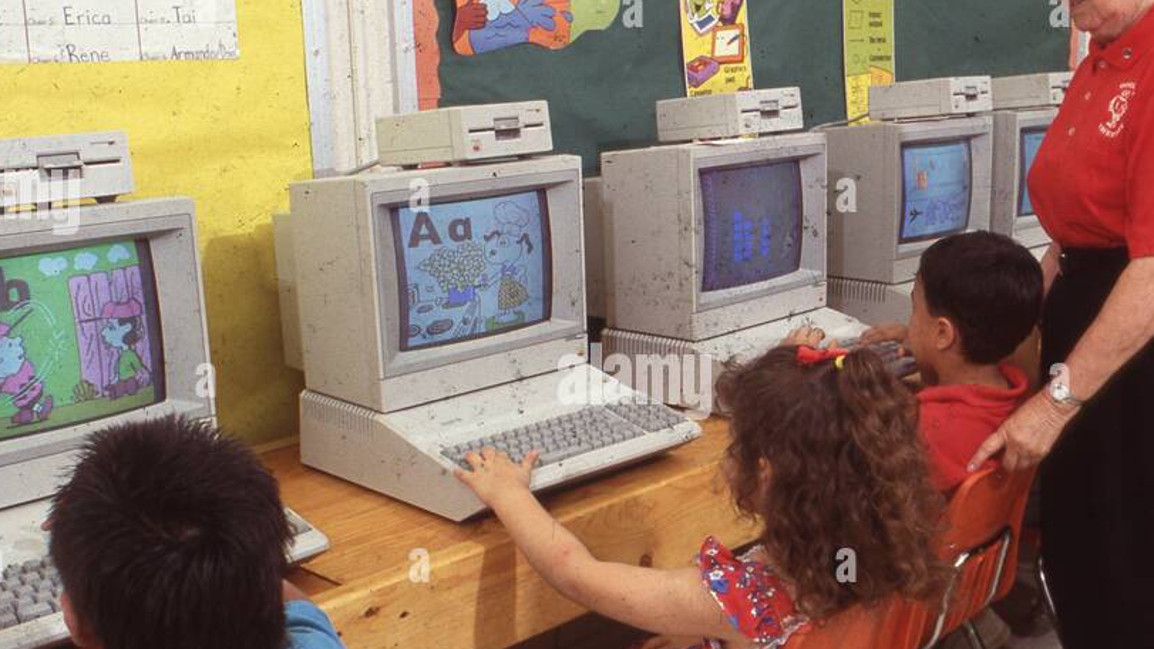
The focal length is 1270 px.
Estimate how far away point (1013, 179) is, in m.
2.90
